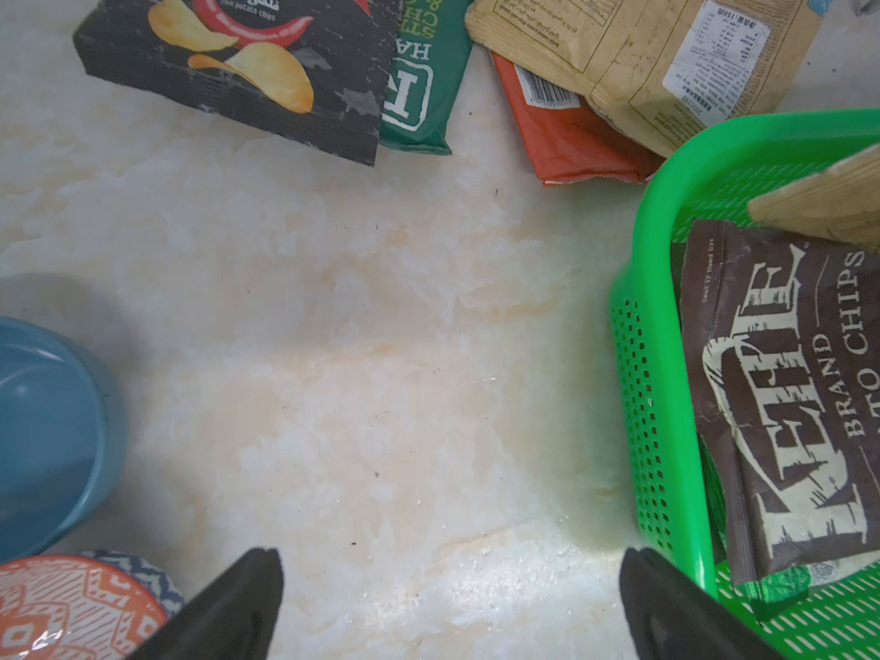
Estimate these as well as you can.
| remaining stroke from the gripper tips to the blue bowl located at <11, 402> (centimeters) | 11 |
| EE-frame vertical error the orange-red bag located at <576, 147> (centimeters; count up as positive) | 9 |
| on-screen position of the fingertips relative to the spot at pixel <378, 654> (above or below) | above |
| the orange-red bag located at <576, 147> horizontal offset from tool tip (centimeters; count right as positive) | 9 |
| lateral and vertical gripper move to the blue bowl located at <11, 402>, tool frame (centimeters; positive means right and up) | [-24, -3] |
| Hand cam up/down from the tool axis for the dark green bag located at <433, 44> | up |
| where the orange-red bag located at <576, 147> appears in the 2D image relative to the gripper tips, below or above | above |
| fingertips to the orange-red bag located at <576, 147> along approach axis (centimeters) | 21 |
